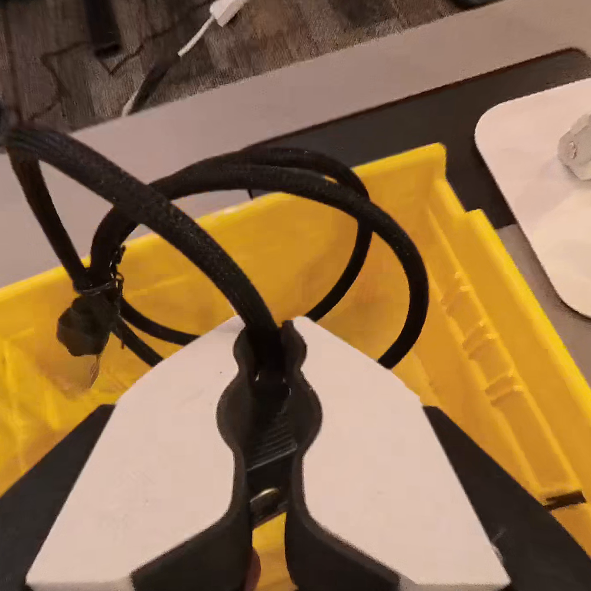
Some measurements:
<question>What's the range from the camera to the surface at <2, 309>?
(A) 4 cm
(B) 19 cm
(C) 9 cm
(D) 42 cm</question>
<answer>(B)</answer>
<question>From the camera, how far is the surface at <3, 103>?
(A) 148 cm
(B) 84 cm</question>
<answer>(A)</answer>
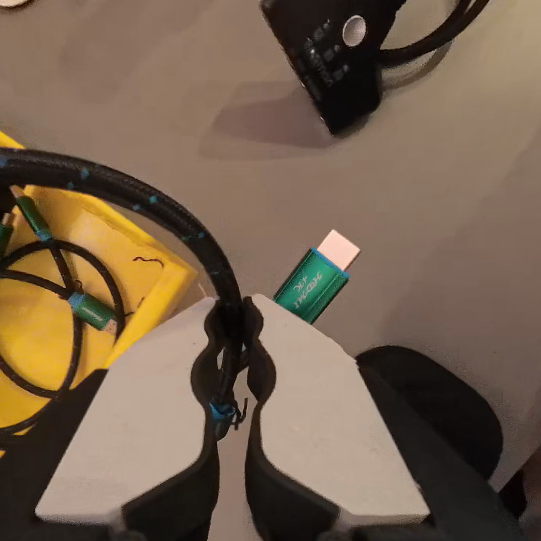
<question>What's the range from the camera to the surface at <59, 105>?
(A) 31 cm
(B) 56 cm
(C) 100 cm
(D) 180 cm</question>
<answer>(A)</answer>
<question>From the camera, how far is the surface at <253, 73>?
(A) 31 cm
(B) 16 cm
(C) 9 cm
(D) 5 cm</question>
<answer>(A)</answer>
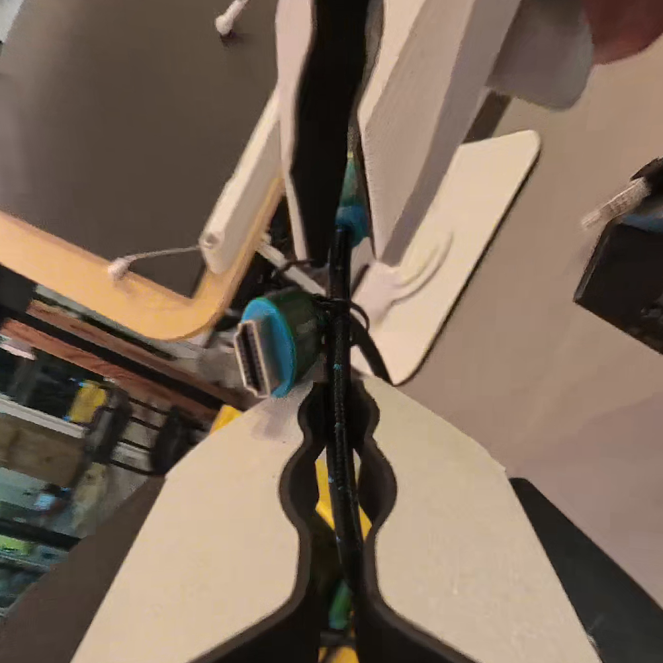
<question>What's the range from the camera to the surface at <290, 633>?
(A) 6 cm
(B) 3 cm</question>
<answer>(A)</answer>
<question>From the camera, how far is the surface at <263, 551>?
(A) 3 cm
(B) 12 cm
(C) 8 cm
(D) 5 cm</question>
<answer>(C)</answer>
